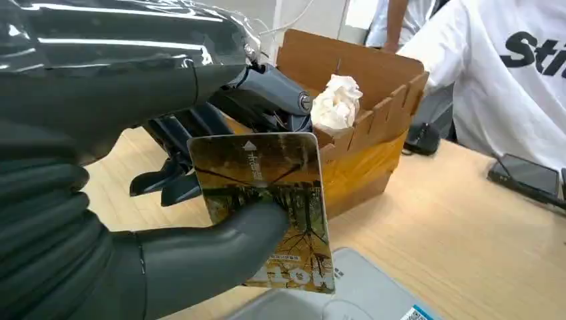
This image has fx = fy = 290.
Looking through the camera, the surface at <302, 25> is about 52.3 centimeters away.
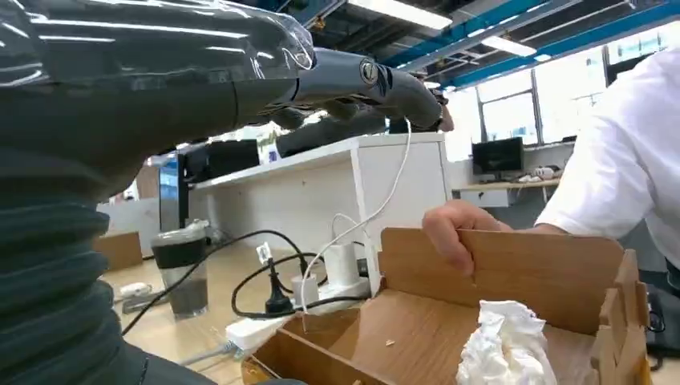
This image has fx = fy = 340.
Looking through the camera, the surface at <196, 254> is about 53.3 centimeters away.
